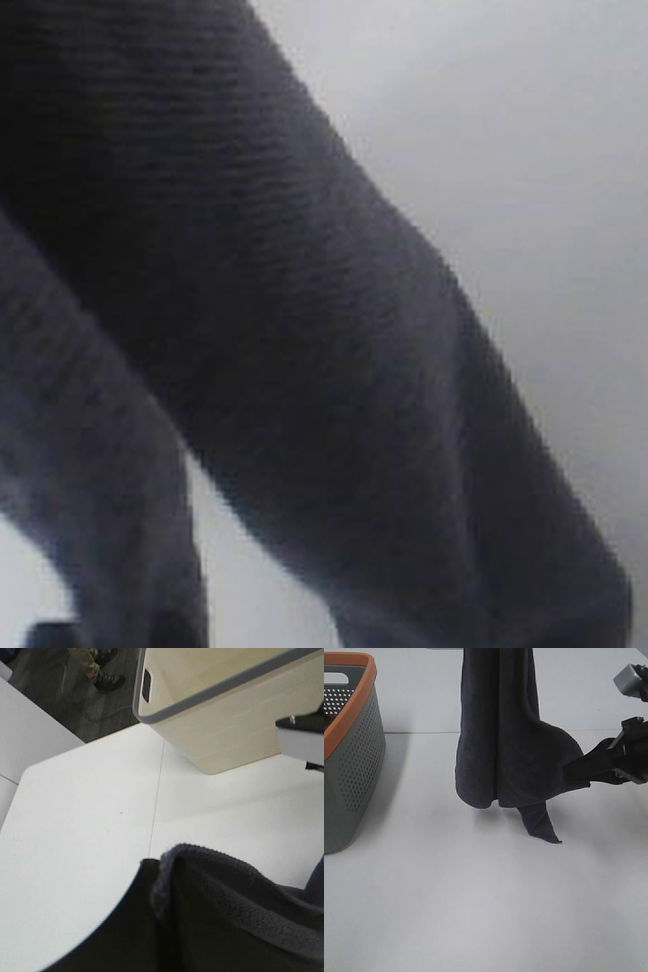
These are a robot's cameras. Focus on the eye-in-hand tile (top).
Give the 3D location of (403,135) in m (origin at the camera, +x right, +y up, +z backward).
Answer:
(0.019, 0.046, -0.349)

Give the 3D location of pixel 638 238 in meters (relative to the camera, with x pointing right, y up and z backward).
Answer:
(0.066, 0.018, -0.317)

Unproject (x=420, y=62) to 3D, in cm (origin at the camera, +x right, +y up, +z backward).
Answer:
(2.3, 6.5, -35.9)

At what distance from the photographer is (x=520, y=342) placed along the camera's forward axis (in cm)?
31.3

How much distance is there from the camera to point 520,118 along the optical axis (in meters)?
0.342

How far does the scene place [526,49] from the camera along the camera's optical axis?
1.152ft

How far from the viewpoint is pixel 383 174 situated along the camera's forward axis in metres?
0.345

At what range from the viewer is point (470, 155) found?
0.341 metres

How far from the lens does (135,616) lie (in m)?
0.113

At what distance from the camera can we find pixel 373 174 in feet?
1.134

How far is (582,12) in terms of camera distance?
0.352 metres

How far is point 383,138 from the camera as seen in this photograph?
35.0cm
